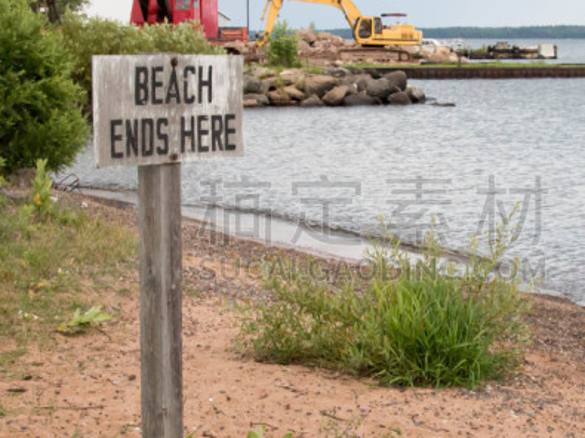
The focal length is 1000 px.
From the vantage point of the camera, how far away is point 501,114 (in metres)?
49.0

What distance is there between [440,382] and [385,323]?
57 centimetres

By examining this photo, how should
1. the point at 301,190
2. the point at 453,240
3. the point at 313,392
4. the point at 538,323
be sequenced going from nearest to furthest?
the point at 313,392, the point at 538,323, the point at 453,240, the point at 301,190

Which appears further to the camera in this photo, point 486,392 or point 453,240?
point 453,240

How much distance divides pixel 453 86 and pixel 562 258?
57594mm

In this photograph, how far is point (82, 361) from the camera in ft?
22.4

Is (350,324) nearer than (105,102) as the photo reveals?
No

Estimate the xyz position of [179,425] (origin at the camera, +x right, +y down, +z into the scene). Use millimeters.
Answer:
(-461, 852, 4145)

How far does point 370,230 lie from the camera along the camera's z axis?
16.7 meters

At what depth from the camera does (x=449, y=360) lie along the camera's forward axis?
6961mm

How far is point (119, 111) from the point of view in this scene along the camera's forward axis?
3895mm

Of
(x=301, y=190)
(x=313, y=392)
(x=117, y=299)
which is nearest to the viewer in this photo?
(x=313, y=392)

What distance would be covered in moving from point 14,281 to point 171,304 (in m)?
4.52

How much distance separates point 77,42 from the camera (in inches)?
1196

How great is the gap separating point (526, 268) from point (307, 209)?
6139 mm

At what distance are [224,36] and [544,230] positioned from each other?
56670mm

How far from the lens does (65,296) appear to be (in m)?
8.20

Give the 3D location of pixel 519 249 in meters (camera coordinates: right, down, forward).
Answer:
(3.62, 0.48, 15.69)

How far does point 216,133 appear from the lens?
418 cm

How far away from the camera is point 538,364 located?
8.00 metres

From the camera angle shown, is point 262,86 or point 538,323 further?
point 262,86

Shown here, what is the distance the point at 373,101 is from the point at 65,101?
40.3 m

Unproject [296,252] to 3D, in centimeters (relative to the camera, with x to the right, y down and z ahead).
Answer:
(7, 46, 1382)
